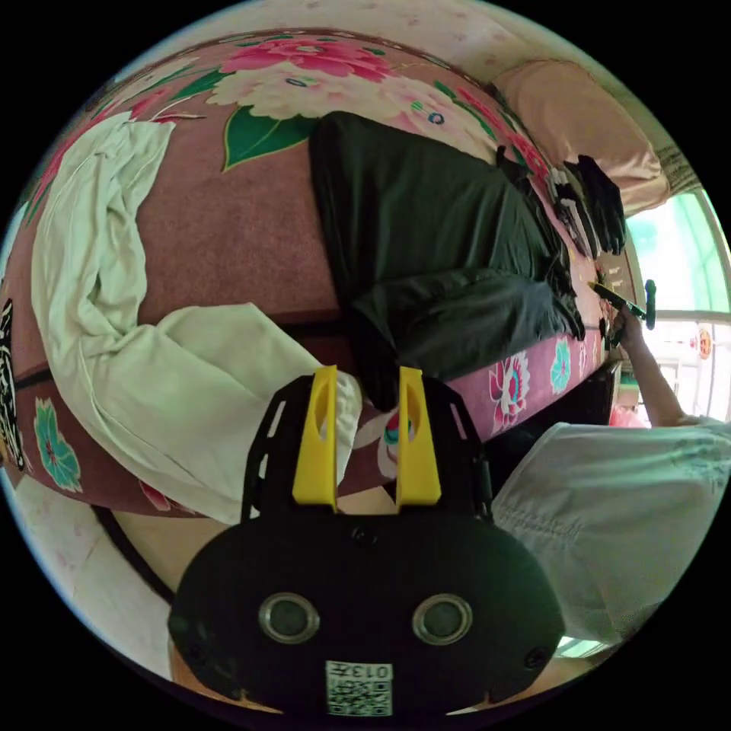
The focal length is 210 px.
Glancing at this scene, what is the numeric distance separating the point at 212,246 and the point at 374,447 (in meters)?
0.26

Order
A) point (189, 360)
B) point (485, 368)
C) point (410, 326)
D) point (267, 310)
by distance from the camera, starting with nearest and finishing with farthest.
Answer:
point (189, 360)
point (267, 310)
point (410, 326)
point (485, 368)

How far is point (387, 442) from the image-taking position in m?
0.23

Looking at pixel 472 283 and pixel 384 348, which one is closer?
pixel 384 348

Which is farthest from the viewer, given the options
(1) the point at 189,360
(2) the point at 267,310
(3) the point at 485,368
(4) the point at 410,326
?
(3) the point at 485,368

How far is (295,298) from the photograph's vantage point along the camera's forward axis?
0.592 feet

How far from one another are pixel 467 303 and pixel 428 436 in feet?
0.76

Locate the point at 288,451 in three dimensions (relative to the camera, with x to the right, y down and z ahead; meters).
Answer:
(-0.031, 0.030, 0.075)

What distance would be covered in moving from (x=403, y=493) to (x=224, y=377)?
0.14 meters

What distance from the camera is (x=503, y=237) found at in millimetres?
289

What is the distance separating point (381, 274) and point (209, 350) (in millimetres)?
175

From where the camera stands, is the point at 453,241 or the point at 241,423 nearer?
the point at 241,423

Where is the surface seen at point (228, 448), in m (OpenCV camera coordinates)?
(-0.102, 0.055, 0.130)

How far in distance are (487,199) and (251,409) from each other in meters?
0.47

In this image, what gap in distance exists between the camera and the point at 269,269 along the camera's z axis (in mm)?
170

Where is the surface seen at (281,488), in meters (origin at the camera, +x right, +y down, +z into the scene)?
(-0.030, 0.040, 0.063)

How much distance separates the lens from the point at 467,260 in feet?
0.83

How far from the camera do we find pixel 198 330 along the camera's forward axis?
0.445ft

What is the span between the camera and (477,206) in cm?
26.4

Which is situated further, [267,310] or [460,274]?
[460,274]

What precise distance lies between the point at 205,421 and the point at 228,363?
4.6cm

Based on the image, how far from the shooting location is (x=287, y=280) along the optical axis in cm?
17.7

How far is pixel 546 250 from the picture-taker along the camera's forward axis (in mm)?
365
